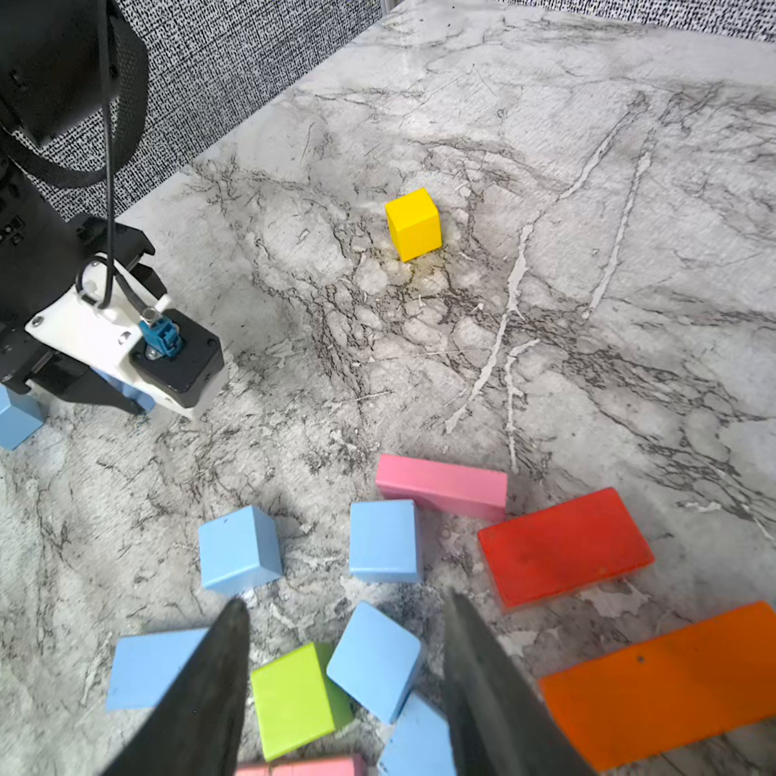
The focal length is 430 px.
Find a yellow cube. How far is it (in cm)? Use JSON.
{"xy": [411, 211], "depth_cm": 30.7}
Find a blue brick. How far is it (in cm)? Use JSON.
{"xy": [385, 559], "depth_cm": 19.4}
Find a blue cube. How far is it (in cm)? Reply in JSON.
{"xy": [377, 658], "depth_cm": 17.6}
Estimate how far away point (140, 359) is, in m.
0.208
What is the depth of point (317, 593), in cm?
22.5
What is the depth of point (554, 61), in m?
0.404
